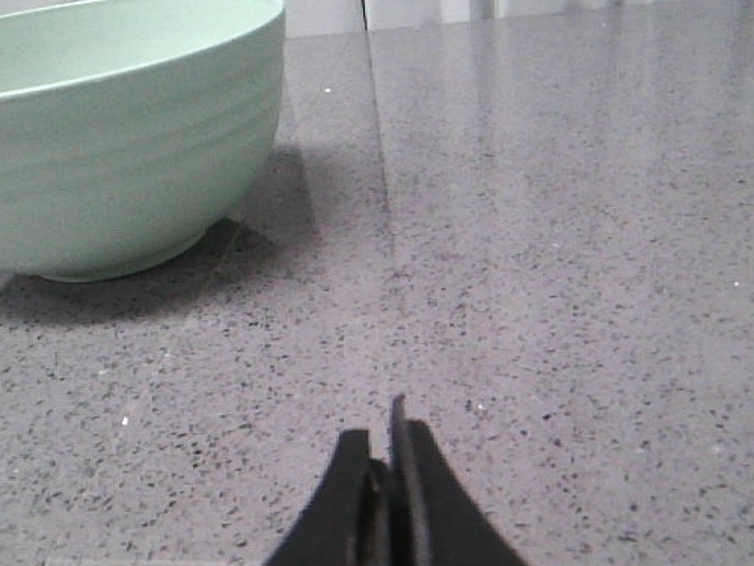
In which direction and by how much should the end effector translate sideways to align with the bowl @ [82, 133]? Left: 10.2 centimetres.
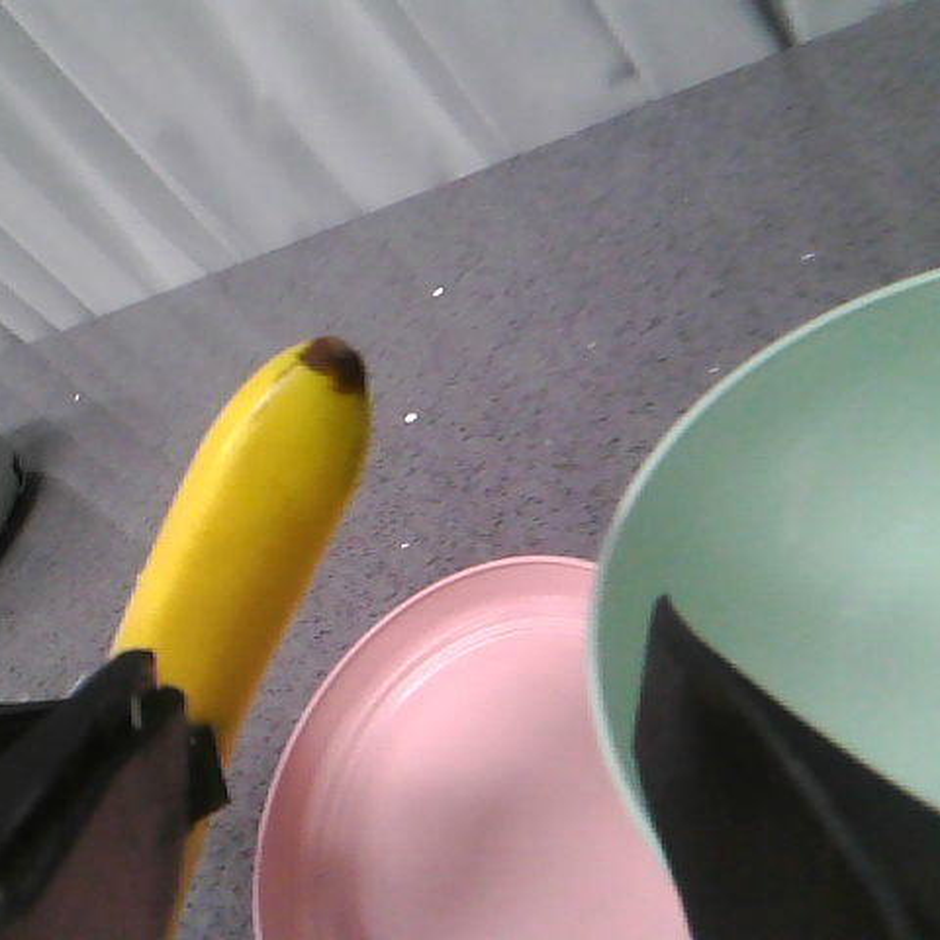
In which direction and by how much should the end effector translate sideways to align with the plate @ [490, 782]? Right: 3.5 centimetres.
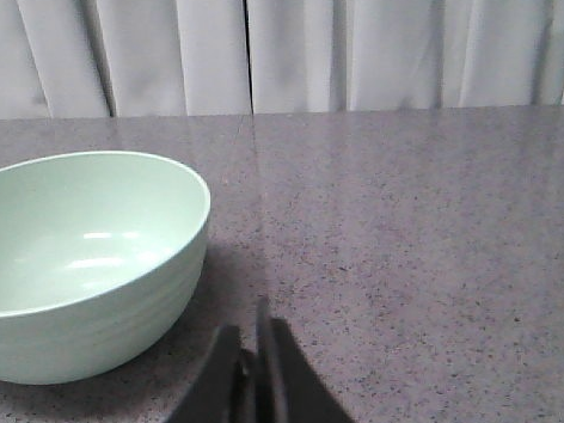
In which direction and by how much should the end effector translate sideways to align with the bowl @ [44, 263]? Left: 15.9 centimetres.
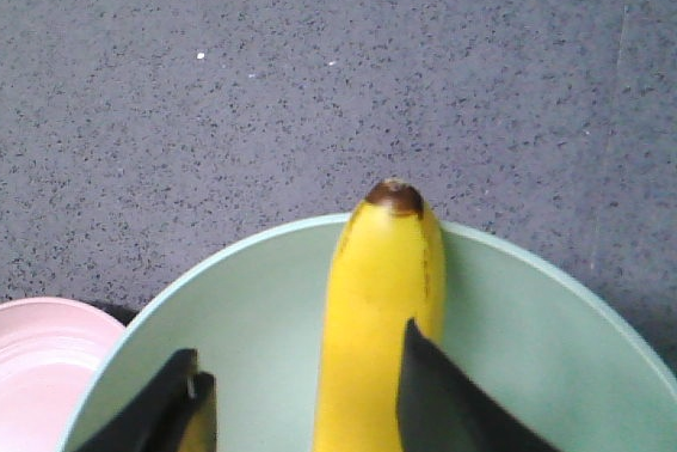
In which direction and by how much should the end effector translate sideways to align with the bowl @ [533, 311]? Right: 7.4 centimetres.
